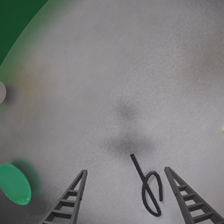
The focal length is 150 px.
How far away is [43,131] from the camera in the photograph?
0.640ft

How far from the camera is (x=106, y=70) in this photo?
18.6cm

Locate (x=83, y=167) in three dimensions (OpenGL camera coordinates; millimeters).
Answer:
(-38, -76, -189)

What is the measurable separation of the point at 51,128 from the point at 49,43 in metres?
0.127

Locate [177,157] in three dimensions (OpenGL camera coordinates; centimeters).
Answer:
(8.6, -6.1, -17.7)

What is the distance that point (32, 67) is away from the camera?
7.77 inches

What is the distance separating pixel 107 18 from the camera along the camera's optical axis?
18.5cm

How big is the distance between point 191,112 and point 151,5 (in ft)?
0.555

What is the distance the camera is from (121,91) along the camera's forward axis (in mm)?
184

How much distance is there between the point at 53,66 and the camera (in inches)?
7.62

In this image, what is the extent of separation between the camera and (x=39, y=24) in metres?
0.197

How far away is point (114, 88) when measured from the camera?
18.5 centimetres
